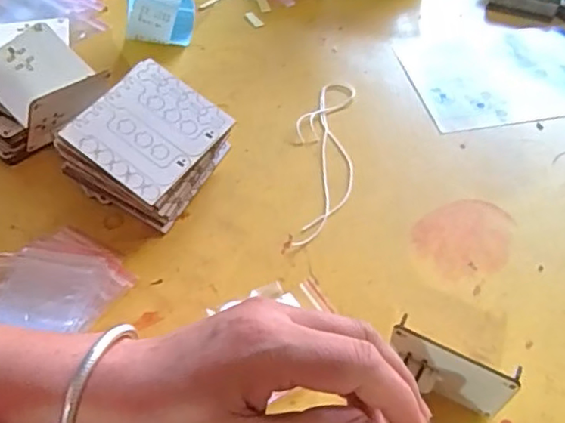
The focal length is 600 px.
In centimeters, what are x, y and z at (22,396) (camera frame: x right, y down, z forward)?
(-11.7, 8.3, 27.7)

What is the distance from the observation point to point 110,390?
10.60 inches

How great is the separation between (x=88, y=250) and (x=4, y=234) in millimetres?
78

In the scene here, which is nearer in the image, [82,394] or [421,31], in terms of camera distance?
[82,394]

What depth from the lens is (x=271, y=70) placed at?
61.7 cm

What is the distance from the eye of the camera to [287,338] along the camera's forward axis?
10.08 inches

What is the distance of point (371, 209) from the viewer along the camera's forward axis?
1.617ft

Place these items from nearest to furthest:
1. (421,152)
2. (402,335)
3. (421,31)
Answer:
(402,335)
(421,152)
(421,31)

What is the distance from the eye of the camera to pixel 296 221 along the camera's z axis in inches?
19.12

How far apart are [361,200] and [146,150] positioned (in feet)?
0.58

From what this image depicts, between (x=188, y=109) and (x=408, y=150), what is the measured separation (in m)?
0.20

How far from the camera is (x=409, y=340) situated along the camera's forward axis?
0.34 meters

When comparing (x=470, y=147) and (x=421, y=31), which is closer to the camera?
(x=470, y=147)

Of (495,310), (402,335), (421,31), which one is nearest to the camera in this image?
(402,335)

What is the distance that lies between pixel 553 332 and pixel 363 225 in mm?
159

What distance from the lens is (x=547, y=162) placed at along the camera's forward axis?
52.8cm

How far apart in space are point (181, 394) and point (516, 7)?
0.61 metres

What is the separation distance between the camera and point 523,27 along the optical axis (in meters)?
0.67

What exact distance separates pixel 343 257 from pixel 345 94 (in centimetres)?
19.4

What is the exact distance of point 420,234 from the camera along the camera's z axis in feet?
1.57

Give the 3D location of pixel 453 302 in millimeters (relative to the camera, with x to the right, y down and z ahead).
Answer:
(125, 66, 437)

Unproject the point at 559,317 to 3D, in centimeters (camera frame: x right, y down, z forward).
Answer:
(20.0, 7.7, 43.0)
